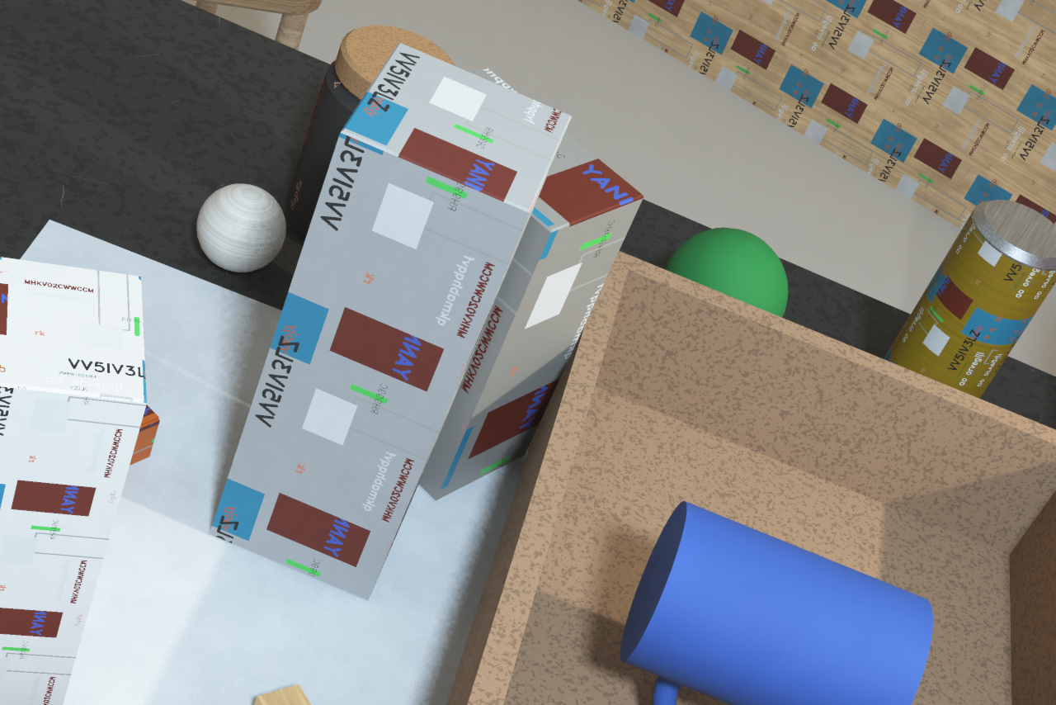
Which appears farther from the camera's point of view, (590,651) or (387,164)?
(590,651)

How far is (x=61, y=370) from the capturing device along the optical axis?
530 mm

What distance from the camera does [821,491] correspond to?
3.018ft

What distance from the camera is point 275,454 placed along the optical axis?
2.406ft

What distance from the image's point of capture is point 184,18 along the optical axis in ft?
3.475

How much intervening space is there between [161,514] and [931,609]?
1.032 ft

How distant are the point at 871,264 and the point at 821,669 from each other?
2282 mm

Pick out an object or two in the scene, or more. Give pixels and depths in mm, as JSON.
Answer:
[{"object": "box", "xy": [384, 314], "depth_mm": 682}, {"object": "ball", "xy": [241, 228], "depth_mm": 872}]

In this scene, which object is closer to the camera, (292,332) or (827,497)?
(292,332)

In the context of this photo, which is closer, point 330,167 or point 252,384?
point 330,167

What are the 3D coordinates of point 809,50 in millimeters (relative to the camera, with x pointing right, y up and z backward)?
(472, 506, -3097)

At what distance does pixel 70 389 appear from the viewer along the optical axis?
0.526 metres

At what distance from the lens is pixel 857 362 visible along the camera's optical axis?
2.902 ft

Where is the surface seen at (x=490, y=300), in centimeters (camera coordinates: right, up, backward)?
(-1.4, 1.9, -66.8)

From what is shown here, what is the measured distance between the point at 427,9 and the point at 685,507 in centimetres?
243.6

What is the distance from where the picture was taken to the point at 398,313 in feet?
2.232

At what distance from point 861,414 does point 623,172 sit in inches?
78.97

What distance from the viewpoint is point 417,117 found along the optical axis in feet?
2.179
